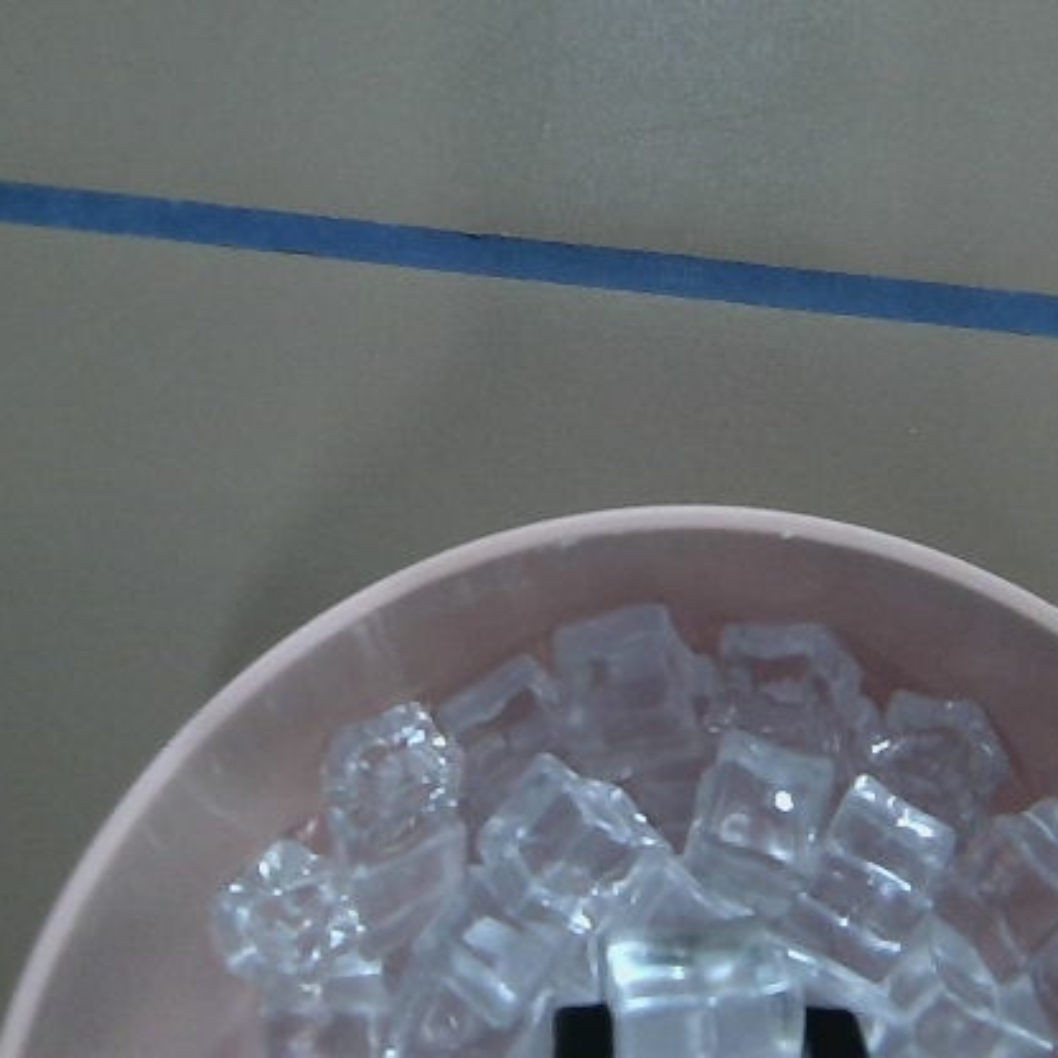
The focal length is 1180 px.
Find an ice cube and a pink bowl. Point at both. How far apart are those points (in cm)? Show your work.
Ice cube: pixel (764, 792), depth ~ 20.7 cm
Pink bowl: pixel (125, 980), depth ~ 18.5 cm
Offset across the image ~ 10.6 cm
Depth offset = 20.7 - 18.5 = 2.2 cm
Distance = sqrt(offset across the image**2 + depth offset**2) = sqrt(10.6**2 + 2.2**2) = 10.8 cm
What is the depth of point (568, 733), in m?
0.217
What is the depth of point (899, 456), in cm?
27.2
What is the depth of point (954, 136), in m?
0.283
